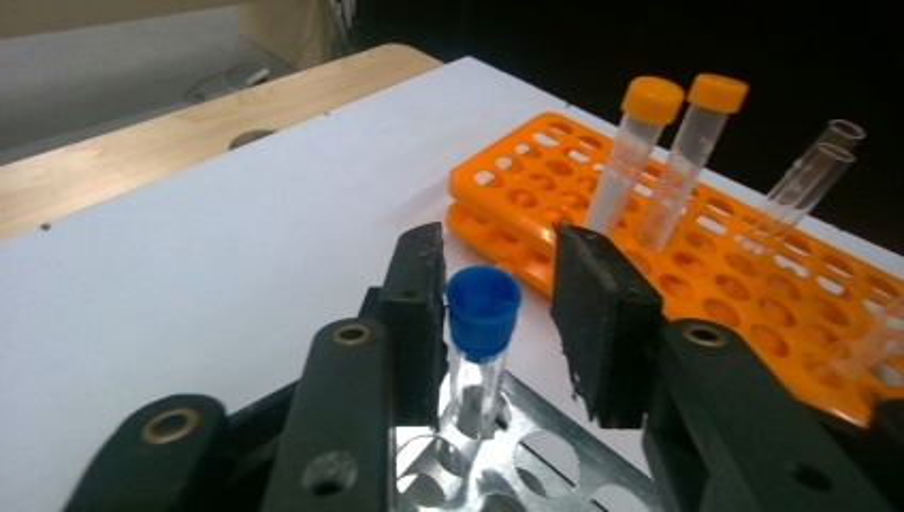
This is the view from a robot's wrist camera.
Input: What would the blue cap measure tip to tip? Report lengths in cm.
Output: approx. 1.8 cm
Input: What depth would a depth sensor at the camera report for the blue cap? Report lengths in cm.
Output: approx. 9.1 cm
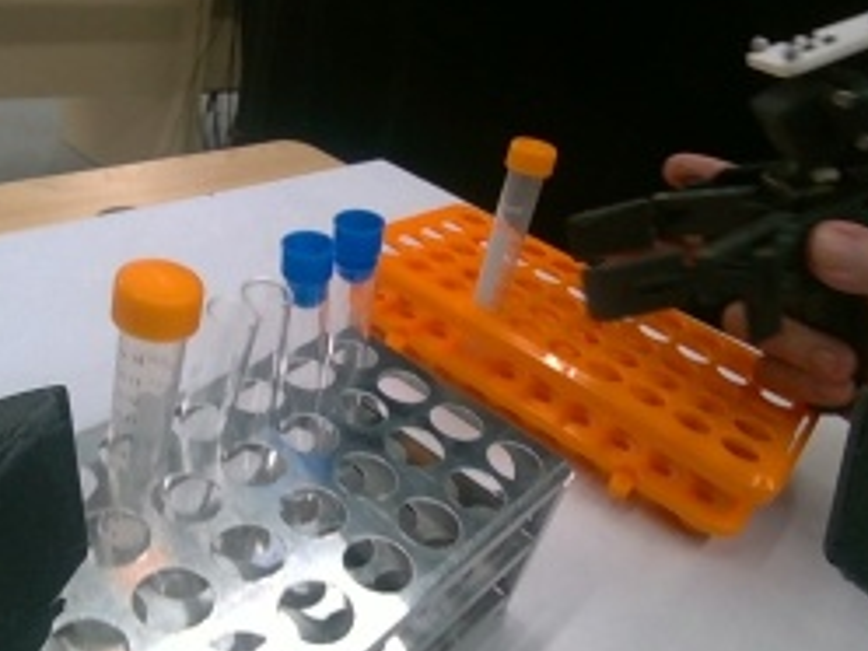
Input: What depth would a depth sensor at the camera report for the orange rack? Report lengths in cm.
Output: approx. 35.6 cm
